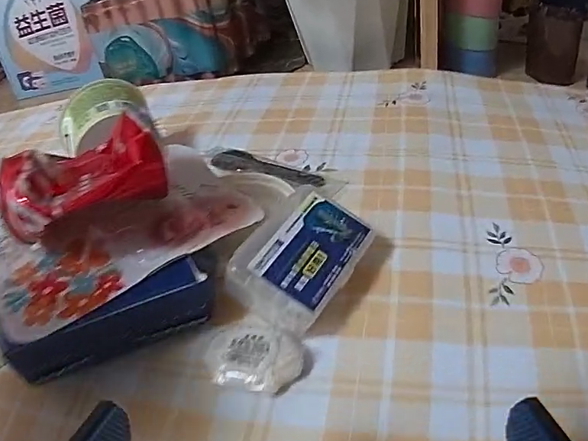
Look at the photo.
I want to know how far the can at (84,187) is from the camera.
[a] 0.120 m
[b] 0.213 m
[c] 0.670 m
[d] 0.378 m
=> b
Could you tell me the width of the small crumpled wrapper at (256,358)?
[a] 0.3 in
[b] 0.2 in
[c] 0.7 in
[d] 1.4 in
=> d
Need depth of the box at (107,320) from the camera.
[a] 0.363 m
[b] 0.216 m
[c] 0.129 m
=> b
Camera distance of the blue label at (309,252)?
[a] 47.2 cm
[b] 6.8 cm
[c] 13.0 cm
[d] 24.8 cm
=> d
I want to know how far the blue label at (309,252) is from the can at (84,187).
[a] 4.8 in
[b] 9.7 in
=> a
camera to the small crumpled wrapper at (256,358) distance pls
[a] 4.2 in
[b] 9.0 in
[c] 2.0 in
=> b
